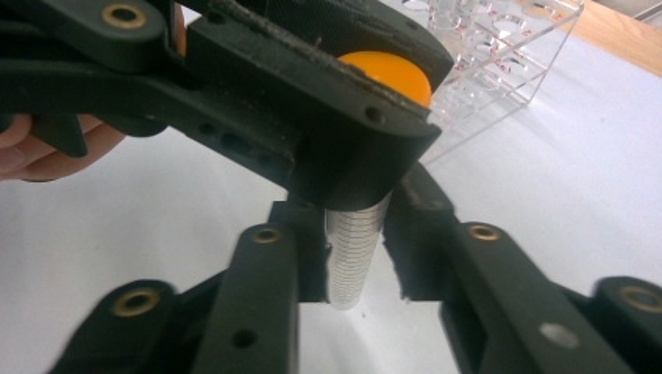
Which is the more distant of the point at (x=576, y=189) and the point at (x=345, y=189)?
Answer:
The point at (x=576, y=189).
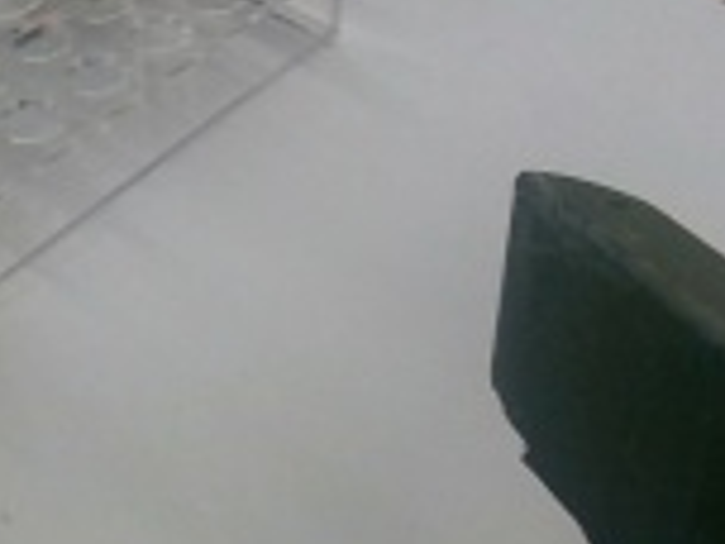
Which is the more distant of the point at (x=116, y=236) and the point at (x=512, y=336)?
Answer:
The point at (x=116, y=236).
